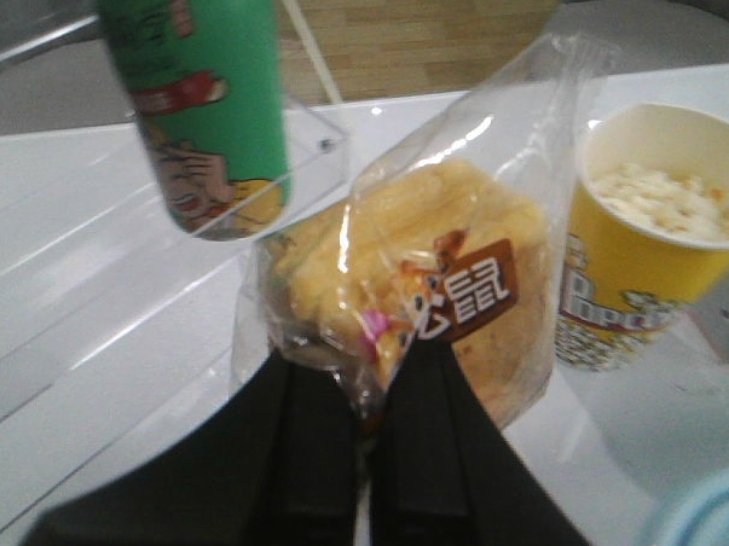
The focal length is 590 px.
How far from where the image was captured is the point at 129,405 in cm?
45.1

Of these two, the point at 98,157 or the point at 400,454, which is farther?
the point at 98,157

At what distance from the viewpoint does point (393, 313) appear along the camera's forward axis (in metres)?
0.105

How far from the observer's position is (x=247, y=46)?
23.5cm

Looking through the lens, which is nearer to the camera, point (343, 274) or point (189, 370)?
point (343, 274)

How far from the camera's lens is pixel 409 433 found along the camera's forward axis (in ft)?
0.286

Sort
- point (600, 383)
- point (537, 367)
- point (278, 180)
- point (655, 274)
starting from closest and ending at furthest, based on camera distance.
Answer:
point (537, 367), point (278, 180), point (655, 274), point (600, 383)

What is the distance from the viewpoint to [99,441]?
43.5cm

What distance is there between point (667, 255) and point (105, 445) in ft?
1.281

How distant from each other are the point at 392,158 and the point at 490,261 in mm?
35

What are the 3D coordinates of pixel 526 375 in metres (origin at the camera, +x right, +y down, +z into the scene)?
(0.039, 0.025, 0.145)

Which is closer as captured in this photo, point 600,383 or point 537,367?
point 537,367

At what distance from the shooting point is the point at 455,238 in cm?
11.9

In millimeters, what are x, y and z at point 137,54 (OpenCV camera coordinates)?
(-86, -83, 224)

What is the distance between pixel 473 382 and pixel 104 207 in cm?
53.2

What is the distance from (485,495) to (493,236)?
59 millimetres

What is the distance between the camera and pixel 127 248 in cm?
54.5

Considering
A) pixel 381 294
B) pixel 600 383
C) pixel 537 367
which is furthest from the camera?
pixel 600 383

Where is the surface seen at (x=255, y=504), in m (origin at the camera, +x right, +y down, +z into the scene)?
(-0.013, 0.027, 0.070)

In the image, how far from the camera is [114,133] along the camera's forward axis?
2.102 feet

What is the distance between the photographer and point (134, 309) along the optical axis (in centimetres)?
50.3

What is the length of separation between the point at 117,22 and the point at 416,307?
177 mm

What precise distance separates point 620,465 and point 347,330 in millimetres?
388
